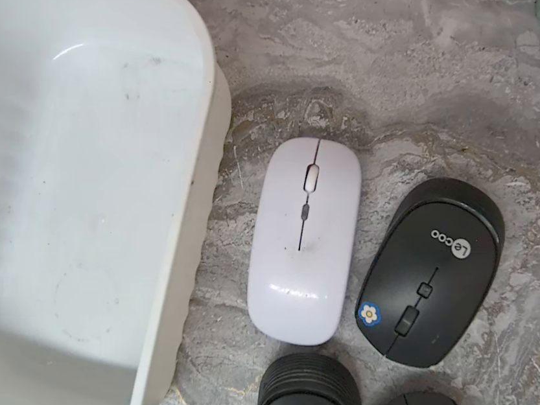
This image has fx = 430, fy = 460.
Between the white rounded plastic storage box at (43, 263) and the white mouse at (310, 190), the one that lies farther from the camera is the white rounded plastic storage box.
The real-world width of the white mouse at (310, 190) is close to 6 cm.
